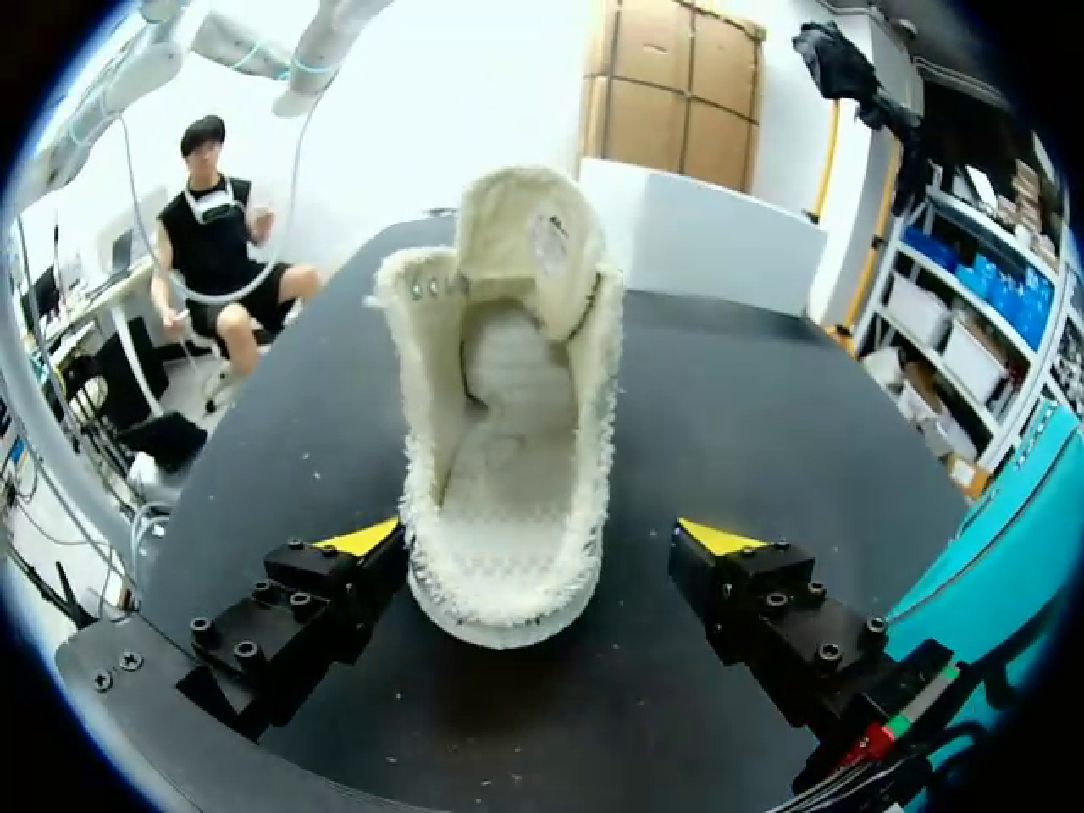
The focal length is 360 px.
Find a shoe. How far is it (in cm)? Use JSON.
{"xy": [508, 424], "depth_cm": 18.4}
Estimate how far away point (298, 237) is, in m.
1.325
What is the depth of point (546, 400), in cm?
18.3
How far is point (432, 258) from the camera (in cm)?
14.5
